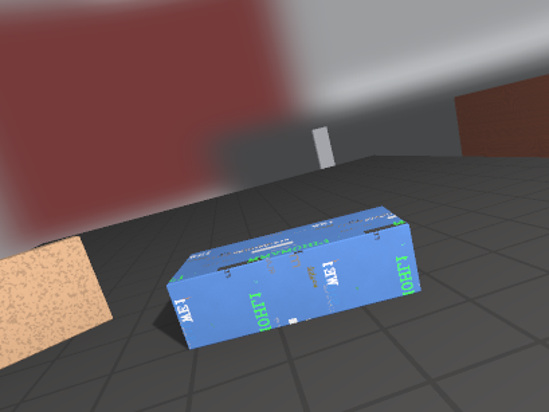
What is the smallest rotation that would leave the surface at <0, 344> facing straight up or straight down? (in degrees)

90

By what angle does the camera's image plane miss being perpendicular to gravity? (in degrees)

81

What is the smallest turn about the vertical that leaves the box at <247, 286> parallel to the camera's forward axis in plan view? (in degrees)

86

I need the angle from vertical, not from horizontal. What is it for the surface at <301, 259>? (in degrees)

1

